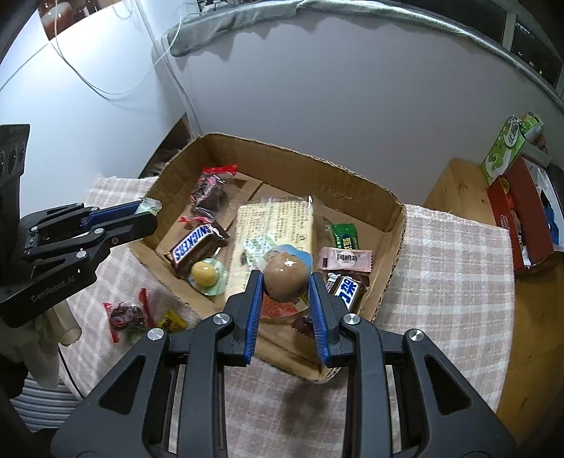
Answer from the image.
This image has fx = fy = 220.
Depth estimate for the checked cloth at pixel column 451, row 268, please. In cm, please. It's 18.6 cm away.
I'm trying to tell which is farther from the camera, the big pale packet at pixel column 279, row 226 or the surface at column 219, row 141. The surface at column 219, row 141, it's more distant.
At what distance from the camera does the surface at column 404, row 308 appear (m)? The surface at column 404, row 308 sits about 0.179 m away.
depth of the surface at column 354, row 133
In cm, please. 61.0 cm, roughly.
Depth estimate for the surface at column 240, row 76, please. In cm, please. Looks like 51.8 cm.
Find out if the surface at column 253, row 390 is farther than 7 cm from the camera yep
